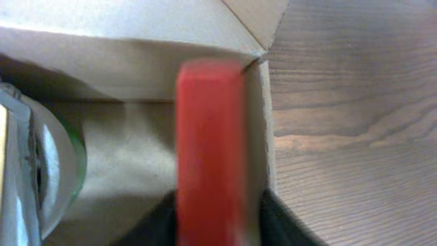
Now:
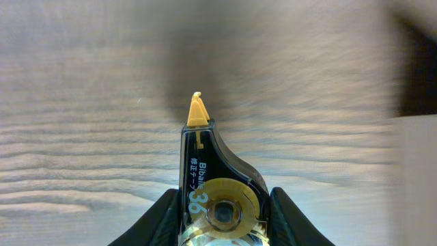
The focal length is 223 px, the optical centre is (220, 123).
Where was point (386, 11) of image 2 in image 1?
out of view
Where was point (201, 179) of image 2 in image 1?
moved
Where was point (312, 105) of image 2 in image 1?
out of view
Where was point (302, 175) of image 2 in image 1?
out of view
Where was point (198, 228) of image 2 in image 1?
moved
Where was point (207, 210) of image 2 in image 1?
moved
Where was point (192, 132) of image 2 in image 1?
moved
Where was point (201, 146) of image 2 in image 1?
moved
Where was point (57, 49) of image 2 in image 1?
out of view
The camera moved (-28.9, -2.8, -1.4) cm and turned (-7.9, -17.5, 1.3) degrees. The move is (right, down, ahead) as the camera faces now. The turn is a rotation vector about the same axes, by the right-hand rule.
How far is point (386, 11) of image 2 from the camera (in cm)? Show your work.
In image 1: out of view, so can't triangulate
Depth by eye ≈ 19.7 cm
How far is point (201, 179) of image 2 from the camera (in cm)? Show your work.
In image 1: it moved, so can't triangulate
Depth by eye ≈ 8.1 cm
